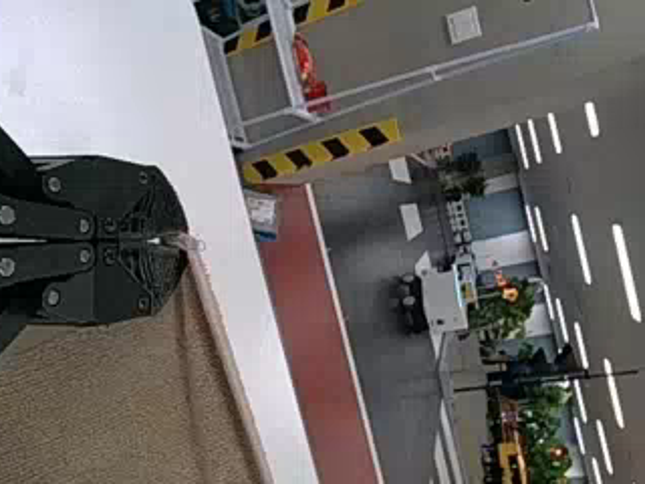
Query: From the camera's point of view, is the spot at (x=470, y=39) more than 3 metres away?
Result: Nope
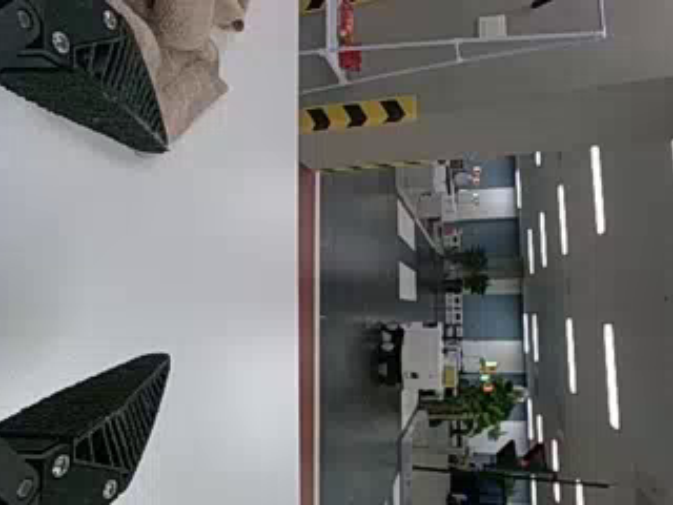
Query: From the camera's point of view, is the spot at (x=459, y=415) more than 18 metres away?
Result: Nope
